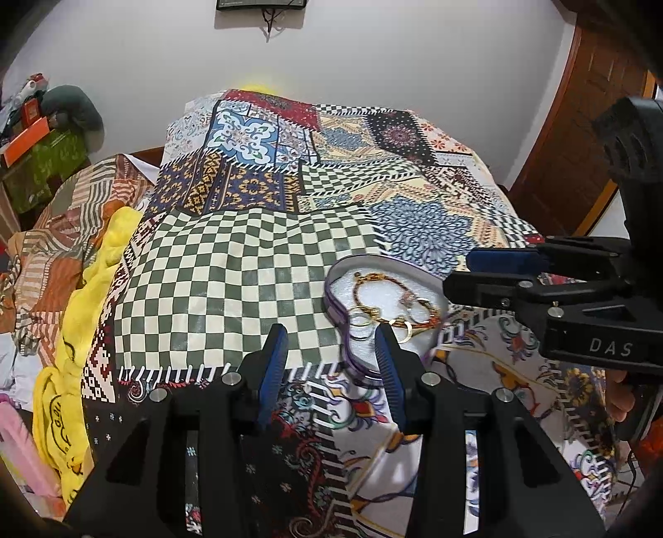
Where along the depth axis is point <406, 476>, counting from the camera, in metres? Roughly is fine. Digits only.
0.12
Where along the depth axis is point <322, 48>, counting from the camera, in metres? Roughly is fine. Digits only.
0.89
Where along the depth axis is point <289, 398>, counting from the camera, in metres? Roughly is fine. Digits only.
0.16
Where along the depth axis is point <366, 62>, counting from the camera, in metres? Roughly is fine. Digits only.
0.98
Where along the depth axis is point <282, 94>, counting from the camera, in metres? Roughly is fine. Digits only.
1.06
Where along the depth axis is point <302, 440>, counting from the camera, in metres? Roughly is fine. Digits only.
0.14
